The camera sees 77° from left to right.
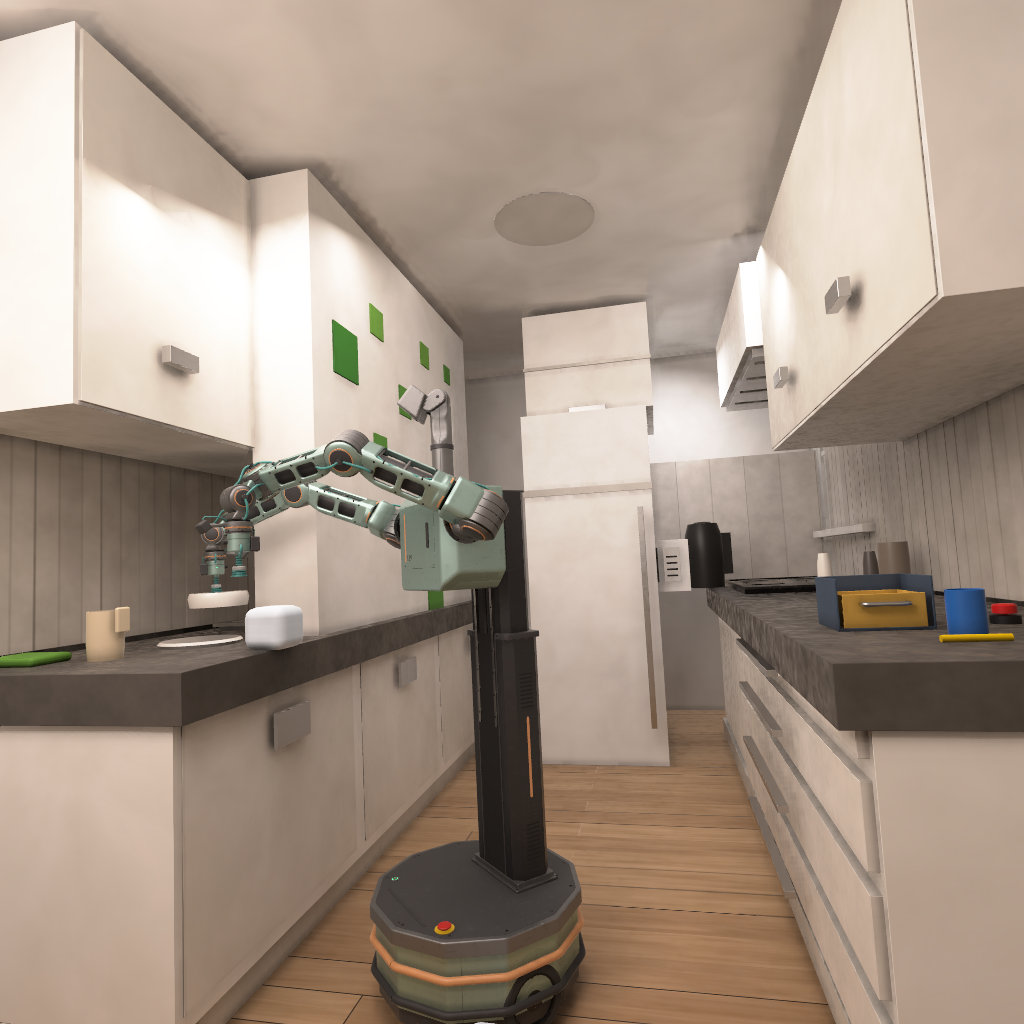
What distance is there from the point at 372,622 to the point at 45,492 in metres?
1.173

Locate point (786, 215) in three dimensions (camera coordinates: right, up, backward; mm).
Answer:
(979, 1058, -2306)

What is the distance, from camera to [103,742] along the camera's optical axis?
151.5 centimetres

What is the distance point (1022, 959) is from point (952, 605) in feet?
2.156

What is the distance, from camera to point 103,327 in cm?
167.0

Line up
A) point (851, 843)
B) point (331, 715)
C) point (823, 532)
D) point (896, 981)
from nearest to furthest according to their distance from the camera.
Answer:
1. point (896, 981)
2. point (851, 843)
3. point (331, 715)
4. point (823, 532)

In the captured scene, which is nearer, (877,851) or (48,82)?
(877,851)

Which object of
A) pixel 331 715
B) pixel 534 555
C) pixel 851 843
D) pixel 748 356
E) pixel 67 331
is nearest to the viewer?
pixel 851 843

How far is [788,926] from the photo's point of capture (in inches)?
75.25

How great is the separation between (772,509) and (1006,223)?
10.630 ft

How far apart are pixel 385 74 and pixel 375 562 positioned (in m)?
1.688

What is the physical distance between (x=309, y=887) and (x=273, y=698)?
2.052 feet

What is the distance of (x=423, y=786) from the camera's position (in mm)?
2944

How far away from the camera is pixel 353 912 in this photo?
6.927ft

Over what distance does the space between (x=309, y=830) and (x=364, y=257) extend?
7.192 feet

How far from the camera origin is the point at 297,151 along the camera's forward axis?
90.15 inches

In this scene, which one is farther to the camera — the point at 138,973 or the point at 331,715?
the point at 331,715

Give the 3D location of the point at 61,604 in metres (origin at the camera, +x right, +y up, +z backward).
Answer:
(-1.410, -0.290, -2.023)

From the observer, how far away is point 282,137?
2.213 m

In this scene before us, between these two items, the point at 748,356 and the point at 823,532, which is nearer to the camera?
the point at 748,356

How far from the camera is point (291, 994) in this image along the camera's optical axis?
67.48 inches

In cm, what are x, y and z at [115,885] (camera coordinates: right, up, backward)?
(-90.9, -85.6, -148.2)

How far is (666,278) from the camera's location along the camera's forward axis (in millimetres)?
3486
